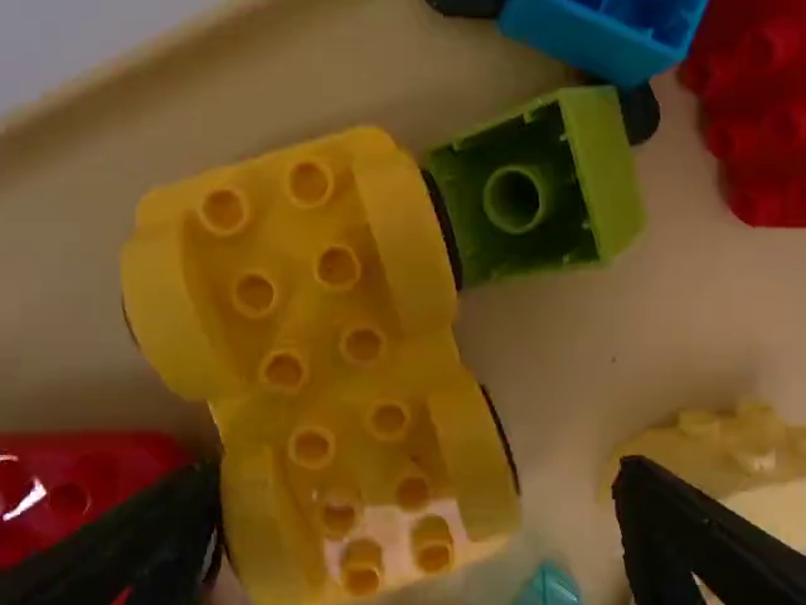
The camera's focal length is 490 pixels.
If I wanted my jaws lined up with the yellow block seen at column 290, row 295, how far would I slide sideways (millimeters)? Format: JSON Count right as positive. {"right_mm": -24}
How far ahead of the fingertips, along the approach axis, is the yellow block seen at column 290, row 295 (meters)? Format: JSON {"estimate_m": 0.014}
